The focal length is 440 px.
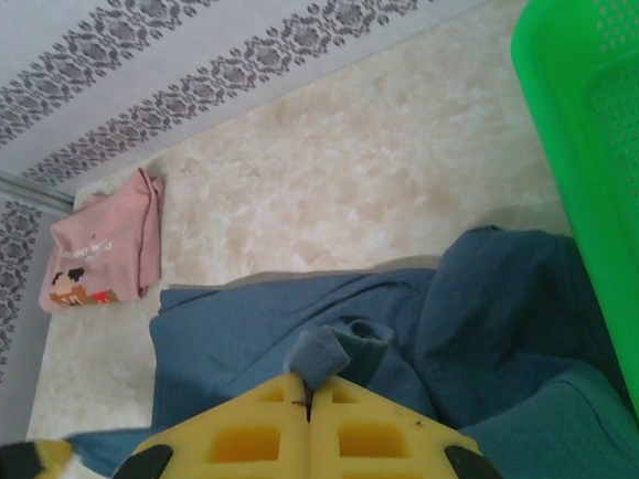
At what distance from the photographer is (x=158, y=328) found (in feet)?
2.05

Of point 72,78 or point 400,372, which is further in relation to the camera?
point 72,78

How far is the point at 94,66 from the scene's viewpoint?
566 millimetres

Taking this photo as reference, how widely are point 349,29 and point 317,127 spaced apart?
12.3cm

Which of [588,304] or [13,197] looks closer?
[588,304]

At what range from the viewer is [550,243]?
34.4cm

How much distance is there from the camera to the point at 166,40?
525 millimetres

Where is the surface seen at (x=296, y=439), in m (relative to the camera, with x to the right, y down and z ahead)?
(-0.004, 0.030, 0.066)

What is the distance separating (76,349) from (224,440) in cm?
79.5

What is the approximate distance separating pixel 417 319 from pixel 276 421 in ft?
1.14

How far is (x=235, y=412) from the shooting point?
0.07 m

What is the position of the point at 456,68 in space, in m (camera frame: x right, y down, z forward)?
(0.150, -0.187, 0.475)

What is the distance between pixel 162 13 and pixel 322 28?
186mm

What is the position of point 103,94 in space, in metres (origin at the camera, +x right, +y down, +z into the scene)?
(-0.316, -0.212, 0.618)

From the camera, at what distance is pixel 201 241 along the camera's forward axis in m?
0.63

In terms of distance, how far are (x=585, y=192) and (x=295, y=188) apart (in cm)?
34.4

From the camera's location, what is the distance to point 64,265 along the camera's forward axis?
76.3 centimetres

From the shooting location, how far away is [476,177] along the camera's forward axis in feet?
1.40

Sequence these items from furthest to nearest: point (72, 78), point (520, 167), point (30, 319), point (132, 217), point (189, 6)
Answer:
point (30, 319) → point (132, 217) → point (72, 78) → point (189, 6) → point (520, 167)

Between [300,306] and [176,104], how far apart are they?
1.208 feet

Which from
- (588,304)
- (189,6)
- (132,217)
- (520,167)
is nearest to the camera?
(588,304)

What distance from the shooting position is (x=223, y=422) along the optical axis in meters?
0.07

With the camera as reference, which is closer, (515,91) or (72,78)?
(515,91)
